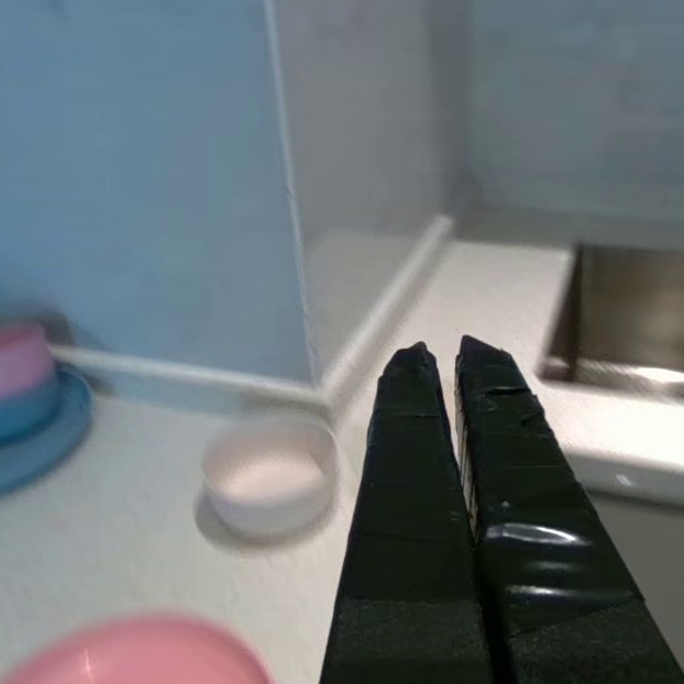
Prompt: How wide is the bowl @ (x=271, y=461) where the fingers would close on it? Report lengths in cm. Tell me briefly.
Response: Approximately 11.3 centimetres.

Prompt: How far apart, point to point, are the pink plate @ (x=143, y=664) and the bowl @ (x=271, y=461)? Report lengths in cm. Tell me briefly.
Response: approx 22.1 centimetres

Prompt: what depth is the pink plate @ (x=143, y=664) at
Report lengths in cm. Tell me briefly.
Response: Maybe 46.5 centimetres.

